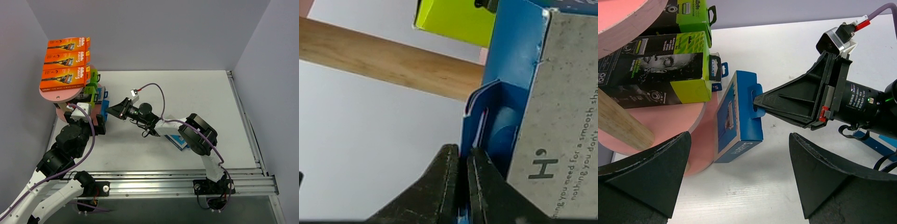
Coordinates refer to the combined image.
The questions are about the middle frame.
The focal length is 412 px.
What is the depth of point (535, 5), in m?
0.123
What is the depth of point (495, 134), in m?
0.143
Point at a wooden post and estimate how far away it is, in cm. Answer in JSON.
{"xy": [373, 56], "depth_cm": 28.5}
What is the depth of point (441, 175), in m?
0.110
